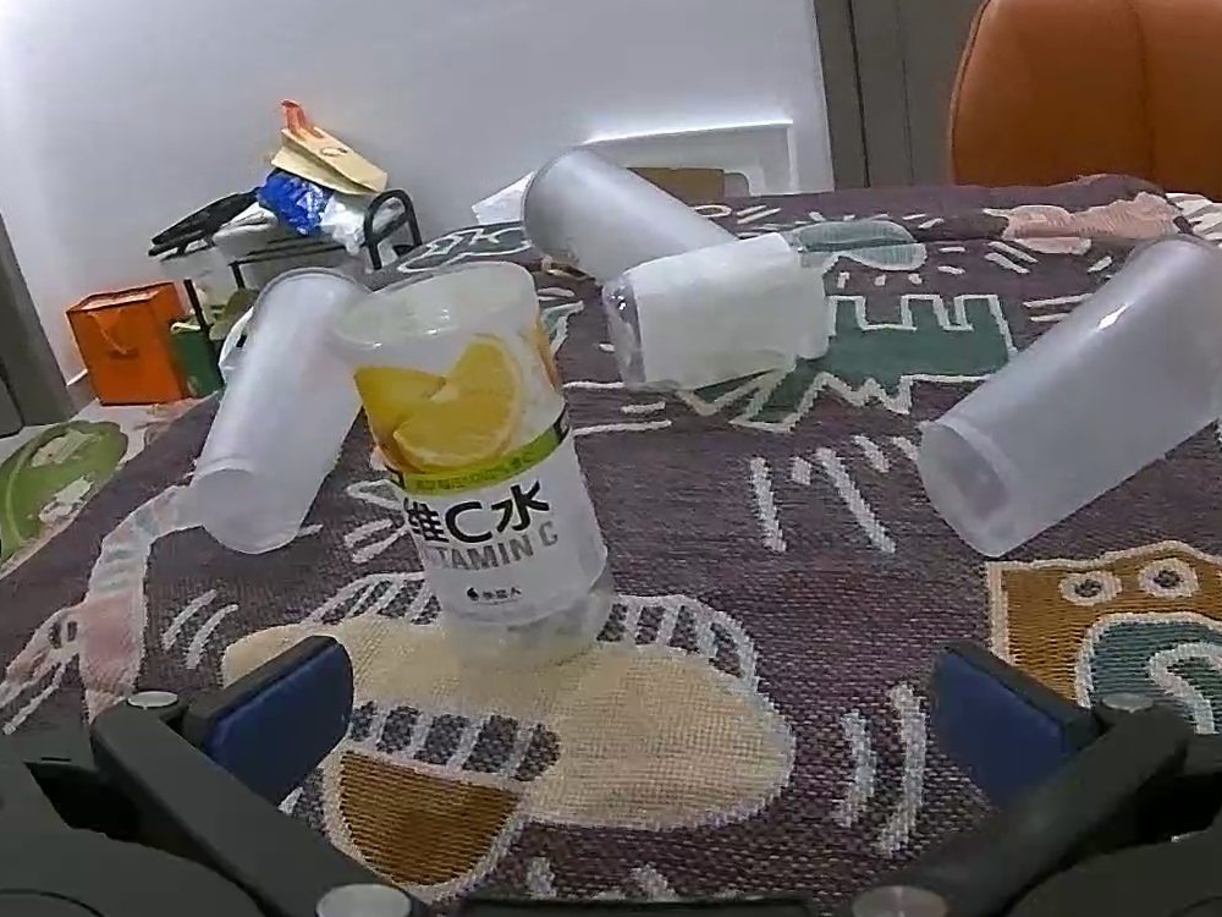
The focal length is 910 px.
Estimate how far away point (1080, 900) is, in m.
0.053
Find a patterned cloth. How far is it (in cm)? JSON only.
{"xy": [739, 737], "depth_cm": 27.1}
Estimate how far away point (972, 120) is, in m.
0.823
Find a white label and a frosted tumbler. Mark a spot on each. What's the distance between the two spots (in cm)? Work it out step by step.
White label: pixel (516, 549), depth: about 28.2 cm
Frosted tumbler: pixel (1167, 351), depth: about 30.8 cm
Difference in the image plane: about 25.2 cm
Depth difference = 30.8 - 28.2 = 2.6 cm
Distance = sqrt(difference in the image plane^2 + depth difference^2) = sqrt(25.2^2 + 2.6^2) = 25.3 cm
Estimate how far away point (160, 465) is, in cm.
50.0
